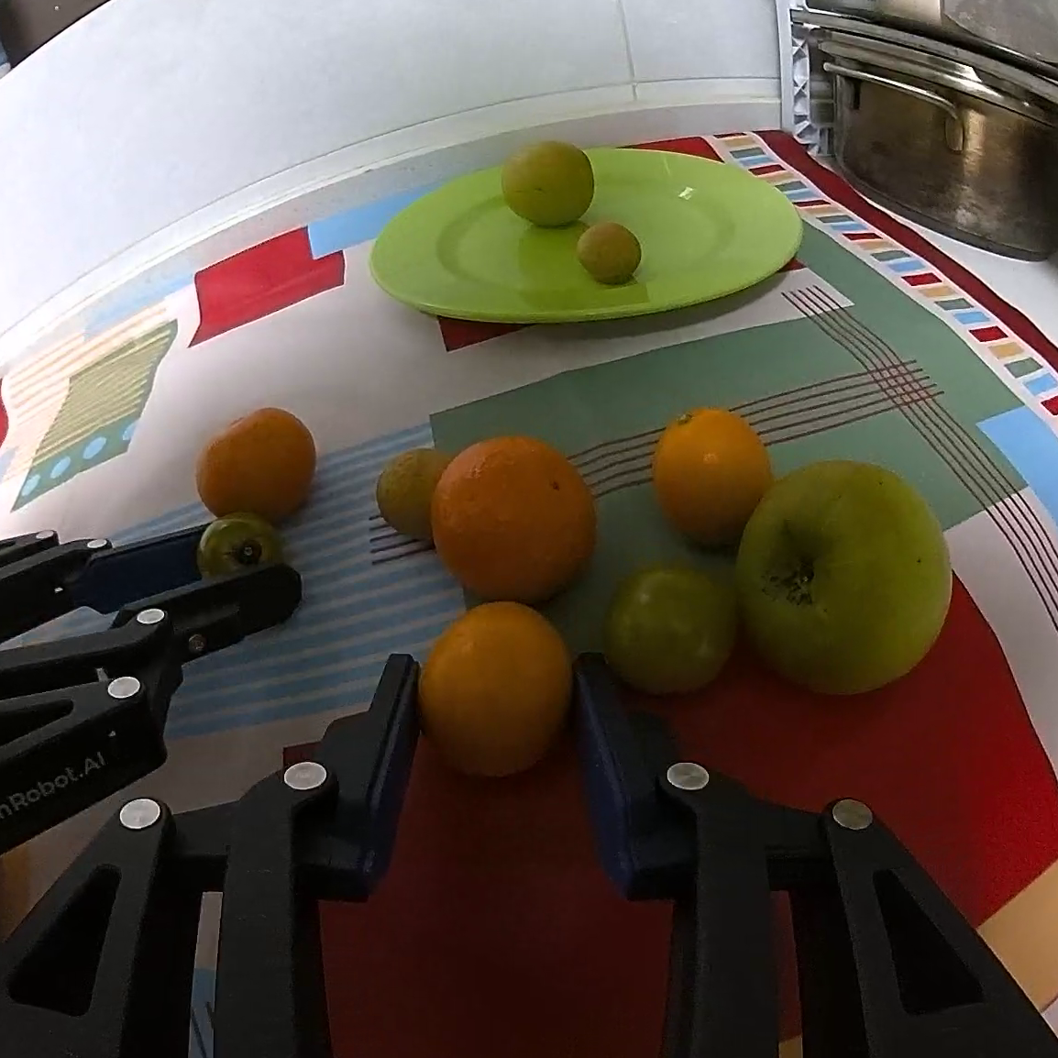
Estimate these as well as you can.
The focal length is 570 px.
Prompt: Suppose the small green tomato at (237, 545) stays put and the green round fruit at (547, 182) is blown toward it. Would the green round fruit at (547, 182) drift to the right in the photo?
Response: No.

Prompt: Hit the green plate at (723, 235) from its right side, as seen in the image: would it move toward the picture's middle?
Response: Yes.

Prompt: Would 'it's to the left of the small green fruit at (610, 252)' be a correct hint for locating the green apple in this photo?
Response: No.

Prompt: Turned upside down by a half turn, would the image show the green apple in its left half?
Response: Yes.

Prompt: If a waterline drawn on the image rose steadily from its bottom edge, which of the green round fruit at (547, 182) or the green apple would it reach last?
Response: The green round fruit.

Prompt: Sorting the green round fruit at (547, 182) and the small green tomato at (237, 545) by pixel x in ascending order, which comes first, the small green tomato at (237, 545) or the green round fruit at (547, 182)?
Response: The small green tomato.

